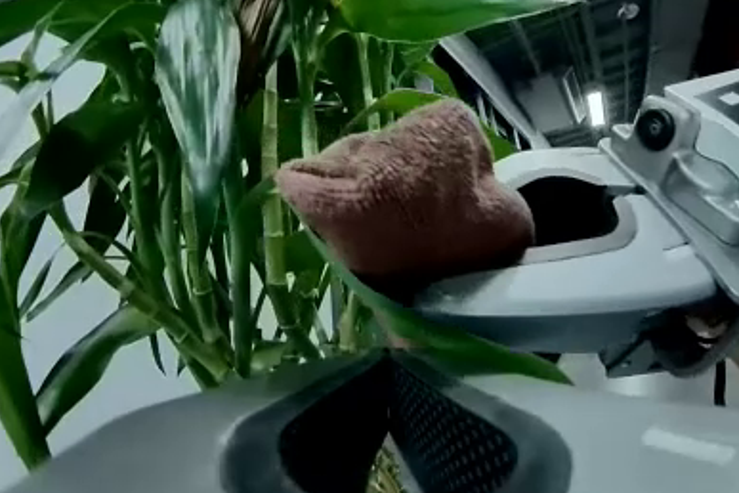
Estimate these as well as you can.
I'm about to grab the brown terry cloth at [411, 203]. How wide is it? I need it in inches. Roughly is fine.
2 inches
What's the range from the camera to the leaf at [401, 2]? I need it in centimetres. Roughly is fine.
19 centimetres
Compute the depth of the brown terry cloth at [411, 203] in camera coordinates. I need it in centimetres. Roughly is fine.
7 centimetres
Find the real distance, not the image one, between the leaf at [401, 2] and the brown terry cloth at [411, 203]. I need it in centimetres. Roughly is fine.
20 centimetres
